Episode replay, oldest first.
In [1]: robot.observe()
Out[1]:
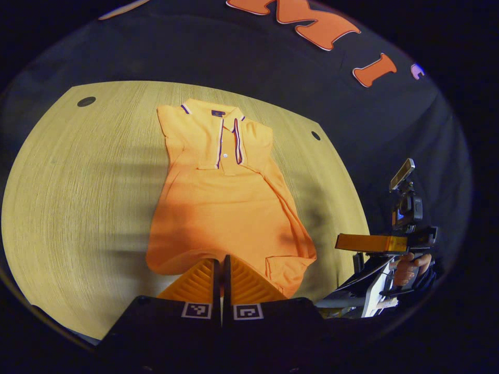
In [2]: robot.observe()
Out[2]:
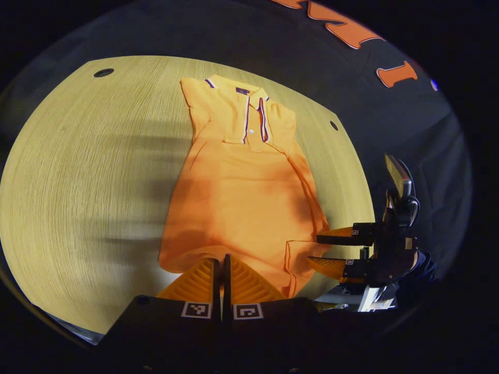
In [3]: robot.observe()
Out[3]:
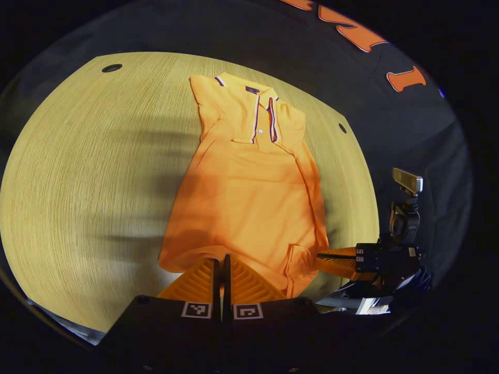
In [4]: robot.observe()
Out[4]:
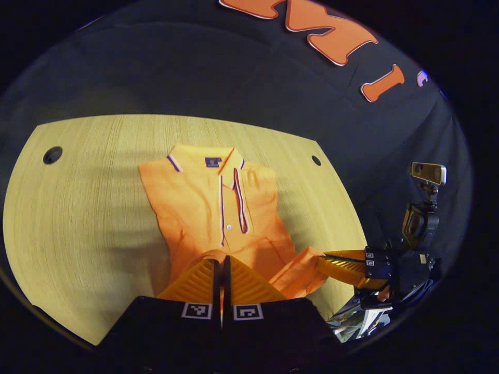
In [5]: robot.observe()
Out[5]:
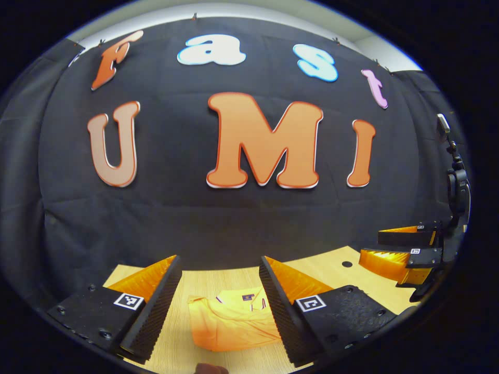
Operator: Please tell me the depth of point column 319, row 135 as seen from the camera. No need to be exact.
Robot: approximately 47 centimeters
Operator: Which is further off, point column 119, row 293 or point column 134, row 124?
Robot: point column 134, row 124
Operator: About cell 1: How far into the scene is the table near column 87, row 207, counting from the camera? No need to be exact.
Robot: approximately 17 centimeters
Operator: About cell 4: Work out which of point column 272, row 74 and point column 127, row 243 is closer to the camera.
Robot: point column 127, row 243
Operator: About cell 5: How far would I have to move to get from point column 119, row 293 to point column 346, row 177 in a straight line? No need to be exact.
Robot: approximately 68 centimeters
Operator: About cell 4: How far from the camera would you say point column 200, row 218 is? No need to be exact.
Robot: approximately 29 centimeters
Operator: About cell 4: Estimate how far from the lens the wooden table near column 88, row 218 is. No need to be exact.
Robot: approximately 18 centimeters
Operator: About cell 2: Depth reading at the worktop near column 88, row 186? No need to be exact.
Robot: approximately 15 centimeters
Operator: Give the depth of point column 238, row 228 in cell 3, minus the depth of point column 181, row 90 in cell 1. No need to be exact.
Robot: -18 centimeters
